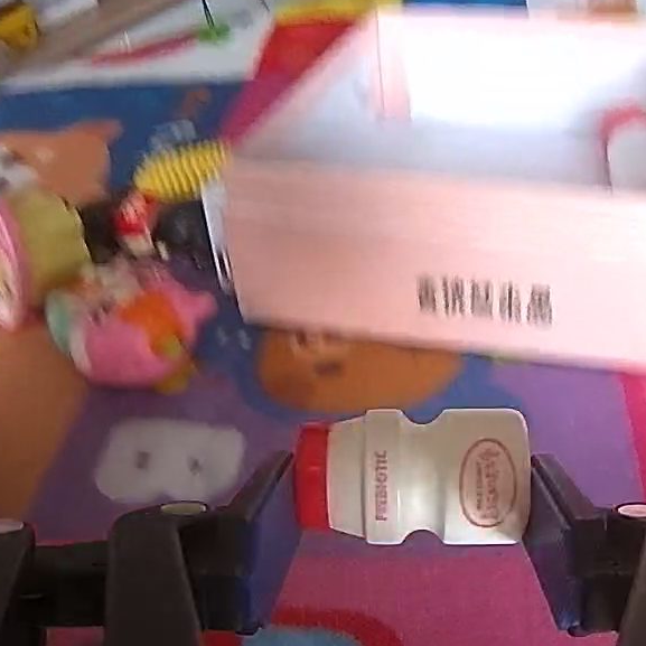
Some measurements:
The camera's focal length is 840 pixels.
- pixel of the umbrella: not found
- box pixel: (508, 281)
